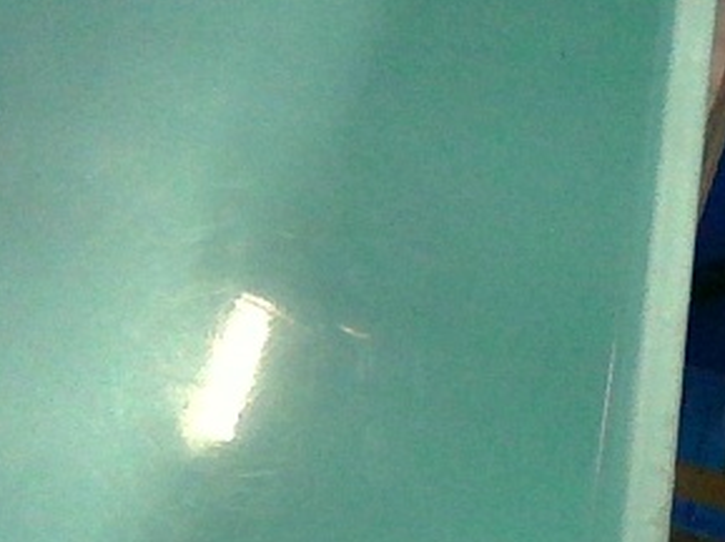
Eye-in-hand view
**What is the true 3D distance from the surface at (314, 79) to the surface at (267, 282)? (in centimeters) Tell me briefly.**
4.7 centimeters

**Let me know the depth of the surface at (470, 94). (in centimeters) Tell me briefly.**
That's 21.5 centimeters.

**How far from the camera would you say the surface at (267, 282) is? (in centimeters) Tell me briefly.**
21.0 centimeters, roughly.

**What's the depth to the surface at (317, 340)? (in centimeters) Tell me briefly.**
Looks like 20.2 centimeters.

